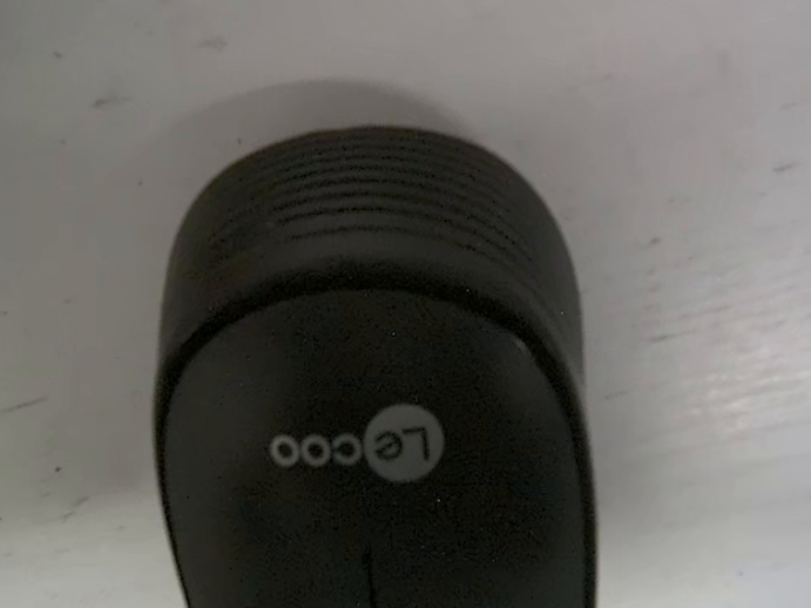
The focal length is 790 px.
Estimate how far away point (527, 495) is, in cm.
9.5
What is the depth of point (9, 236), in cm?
12.1
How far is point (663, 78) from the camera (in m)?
0.105
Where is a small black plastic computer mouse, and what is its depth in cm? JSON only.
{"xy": [369, 393], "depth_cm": 9.2}
